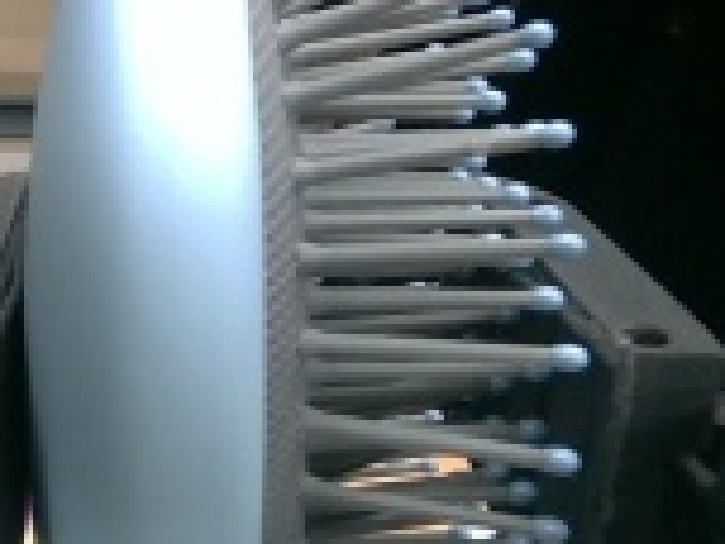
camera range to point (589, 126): 60.5 in.
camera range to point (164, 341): 2.8 in.
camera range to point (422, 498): 3.4 in.
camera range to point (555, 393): 3.6 in.
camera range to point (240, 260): 2.9 in.
